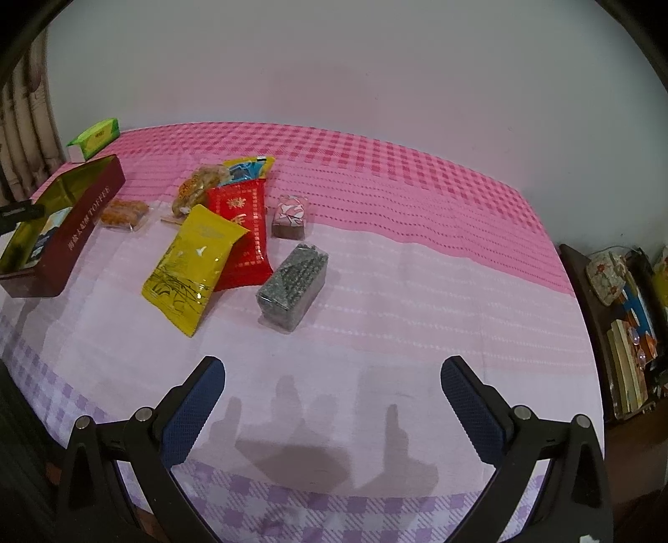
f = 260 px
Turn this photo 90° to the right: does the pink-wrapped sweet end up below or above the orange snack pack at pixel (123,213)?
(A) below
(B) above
A

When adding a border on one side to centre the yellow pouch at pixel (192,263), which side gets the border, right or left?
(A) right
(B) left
B

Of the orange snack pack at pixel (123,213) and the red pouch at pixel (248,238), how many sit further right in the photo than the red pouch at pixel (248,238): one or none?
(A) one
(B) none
B

